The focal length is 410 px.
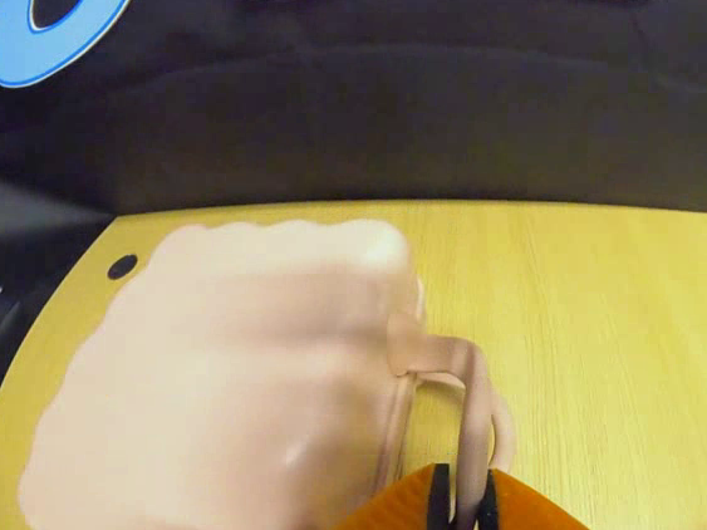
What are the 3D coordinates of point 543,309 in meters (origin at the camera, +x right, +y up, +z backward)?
(0.182, -0.049, -0.362)

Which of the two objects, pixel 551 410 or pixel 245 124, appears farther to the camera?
pixel 245 124

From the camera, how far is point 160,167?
514mm

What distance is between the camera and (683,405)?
23.9 centimetres

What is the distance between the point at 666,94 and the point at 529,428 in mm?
393

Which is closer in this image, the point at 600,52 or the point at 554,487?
the point at 554,487

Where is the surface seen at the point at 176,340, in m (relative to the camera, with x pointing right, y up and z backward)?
(-0.095, -0.041, -0.194)

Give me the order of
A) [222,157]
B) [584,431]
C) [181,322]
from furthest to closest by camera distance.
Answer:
[222,157] > [584,431] > [181,322]

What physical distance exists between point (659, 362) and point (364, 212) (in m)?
0.410

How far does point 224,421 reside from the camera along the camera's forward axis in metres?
0.154

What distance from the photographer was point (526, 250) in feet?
1.423

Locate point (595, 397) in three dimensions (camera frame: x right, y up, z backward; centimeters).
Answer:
(19.3, -12.5, -27.4)

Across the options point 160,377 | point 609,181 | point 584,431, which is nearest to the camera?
point 160,377

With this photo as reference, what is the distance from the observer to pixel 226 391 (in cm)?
16.6

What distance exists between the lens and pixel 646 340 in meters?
0.302

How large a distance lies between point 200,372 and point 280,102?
13.15 inches

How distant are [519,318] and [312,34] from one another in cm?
37.0

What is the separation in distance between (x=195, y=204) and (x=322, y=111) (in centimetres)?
28.5

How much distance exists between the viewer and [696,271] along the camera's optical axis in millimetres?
349

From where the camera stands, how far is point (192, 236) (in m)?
0.269

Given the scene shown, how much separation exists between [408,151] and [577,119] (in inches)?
7.41

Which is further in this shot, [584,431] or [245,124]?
[245,124]

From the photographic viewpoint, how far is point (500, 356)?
0.332m
